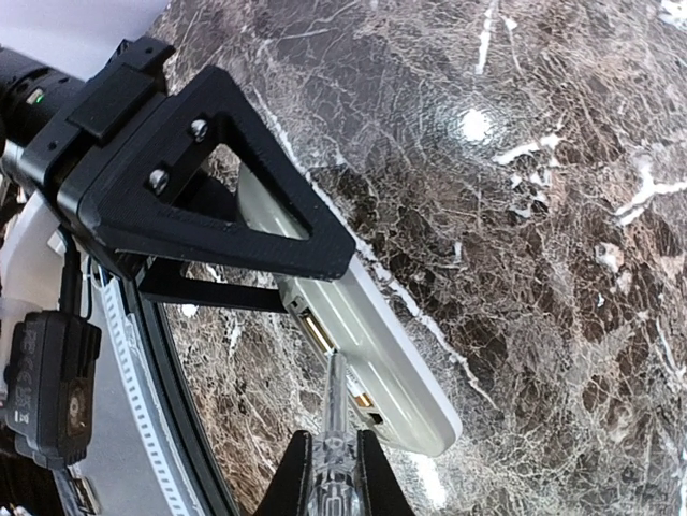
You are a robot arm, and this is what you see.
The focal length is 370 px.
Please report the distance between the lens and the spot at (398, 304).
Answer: 20.6 centimeters.
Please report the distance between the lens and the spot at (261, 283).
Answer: 25.9 centimeters.
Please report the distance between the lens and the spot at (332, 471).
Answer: 7.1 centimeters.
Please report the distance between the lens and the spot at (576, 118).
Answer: 15.5 centimeters.
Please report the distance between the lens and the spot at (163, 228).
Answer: 9.2 centimeters.
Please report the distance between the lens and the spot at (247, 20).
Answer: 28.5 centimeters.
